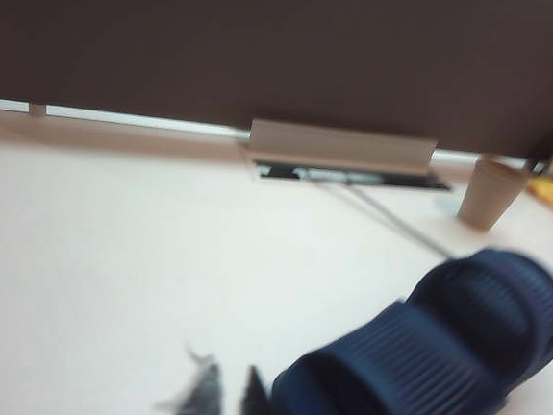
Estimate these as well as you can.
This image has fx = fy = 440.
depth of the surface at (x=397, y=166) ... 82.8 cm
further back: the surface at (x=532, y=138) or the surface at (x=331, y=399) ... the surface at (x=532, y=138)
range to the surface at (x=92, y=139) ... 63.5 cm
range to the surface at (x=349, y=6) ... 66.0 cm
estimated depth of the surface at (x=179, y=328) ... 38.4 cm
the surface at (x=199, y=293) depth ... 42.4 cm
